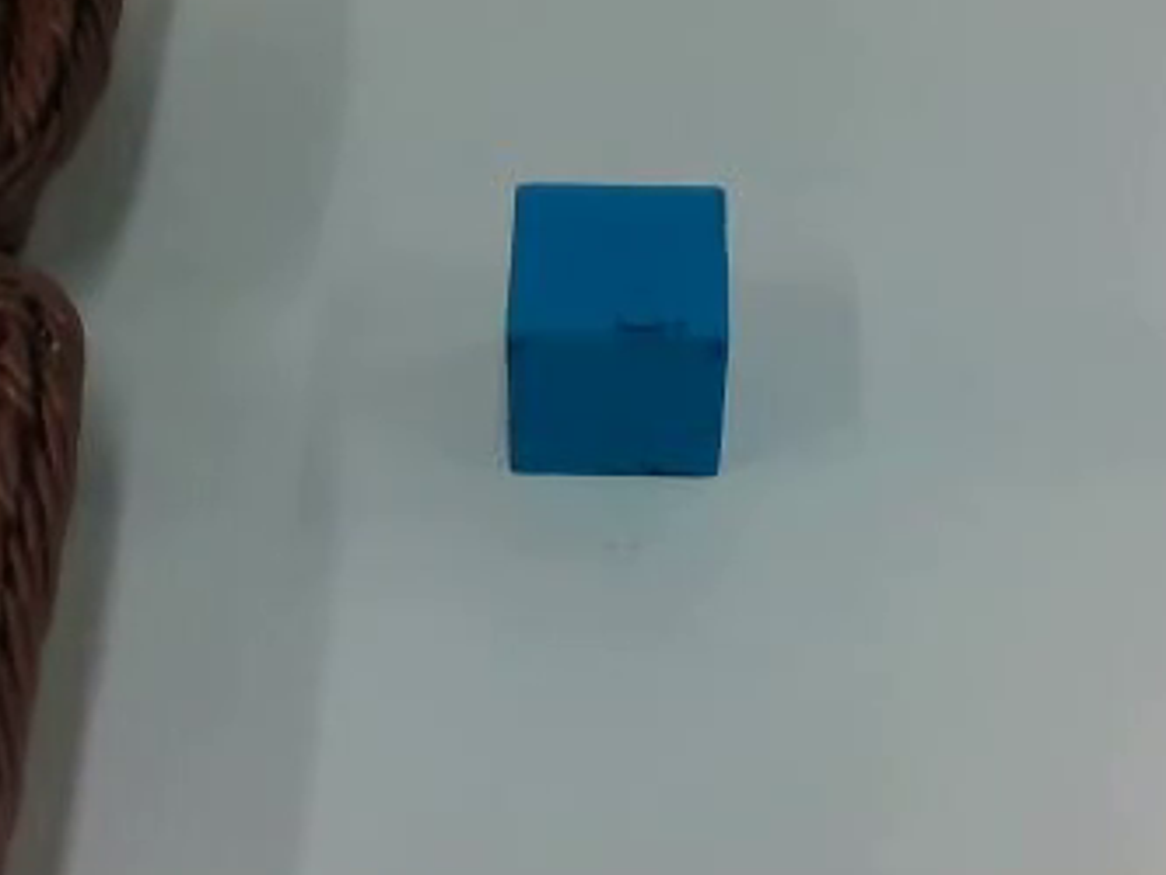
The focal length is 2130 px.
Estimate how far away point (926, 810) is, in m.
0.440
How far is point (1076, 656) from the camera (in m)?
0.465
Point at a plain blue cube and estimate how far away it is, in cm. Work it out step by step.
Position in the image: (621, 313)
Edges: (618, 187), (618, 474)
Size in the image = 474 − 187 = 287 px
True size ≈ 6.6 cm
Distance = focal length × true size ÷ size in the image = 2130 × 6.6 ÷ 287 = 49.0 cm
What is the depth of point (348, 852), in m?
0.436
